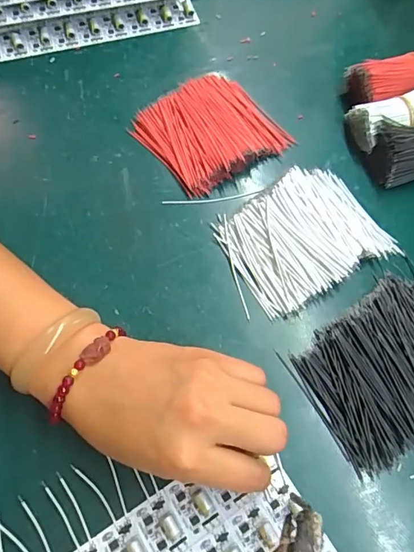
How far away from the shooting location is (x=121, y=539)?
25.5 cm

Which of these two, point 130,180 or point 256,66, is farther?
point 256,66

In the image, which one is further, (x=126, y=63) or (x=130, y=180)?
(x=126, y=63)

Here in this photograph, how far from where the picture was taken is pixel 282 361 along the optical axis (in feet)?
0.979

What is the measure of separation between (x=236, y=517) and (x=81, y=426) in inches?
4.29

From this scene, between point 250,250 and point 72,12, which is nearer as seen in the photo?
point 250,250

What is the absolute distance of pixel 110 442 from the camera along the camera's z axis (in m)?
0.230

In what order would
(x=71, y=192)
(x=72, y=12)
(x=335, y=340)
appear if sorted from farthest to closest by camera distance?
(x=72, y=12) > (x=71, y=192) > (x=335, y=340)

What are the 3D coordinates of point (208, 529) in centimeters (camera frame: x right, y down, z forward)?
(0.1, 15.1, 25.8)

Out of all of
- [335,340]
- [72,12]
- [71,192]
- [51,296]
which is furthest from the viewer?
[72,12]

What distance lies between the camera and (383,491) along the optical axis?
0.270 metres

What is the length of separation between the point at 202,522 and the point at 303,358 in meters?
0.120

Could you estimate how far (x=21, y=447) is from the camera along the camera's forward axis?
271mm

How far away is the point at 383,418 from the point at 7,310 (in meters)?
0.240

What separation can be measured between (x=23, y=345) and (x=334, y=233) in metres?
0.219

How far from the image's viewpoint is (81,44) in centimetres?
40.2

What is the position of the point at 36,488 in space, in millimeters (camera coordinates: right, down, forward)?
(-101, 126, 260)

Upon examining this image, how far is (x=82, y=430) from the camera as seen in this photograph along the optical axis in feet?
0.790

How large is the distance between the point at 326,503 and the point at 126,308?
0.181 m

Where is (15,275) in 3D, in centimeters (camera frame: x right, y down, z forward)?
(-11.6, 0.0, 26.7)

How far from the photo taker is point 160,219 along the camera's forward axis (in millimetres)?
336

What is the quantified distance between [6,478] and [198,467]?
0.132 m

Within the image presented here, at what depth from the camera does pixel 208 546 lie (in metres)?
0.255
